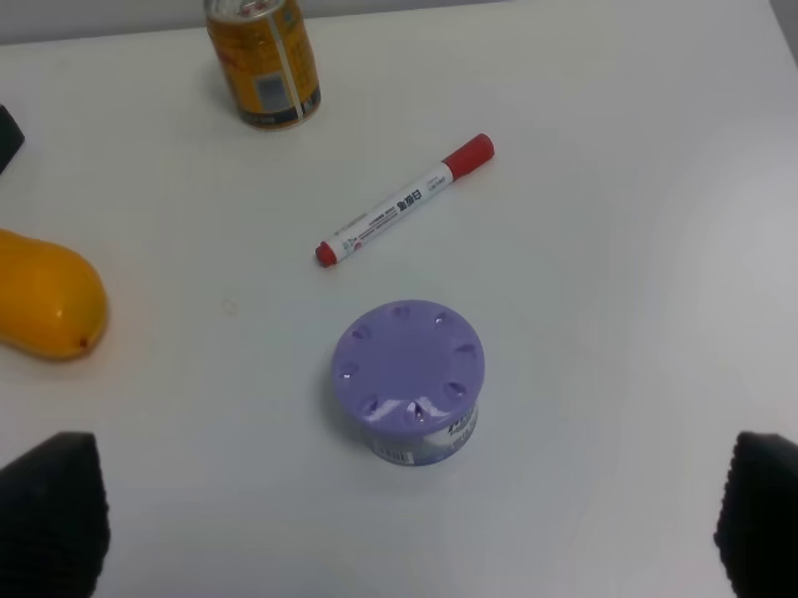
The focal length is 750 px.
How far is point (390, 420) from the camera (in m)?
0.337
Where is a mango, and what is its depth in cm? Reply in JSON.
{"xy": [54, 302], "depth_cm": 41.8}
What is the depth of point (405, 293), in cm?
44.8
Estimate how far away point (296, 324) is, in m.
0.443
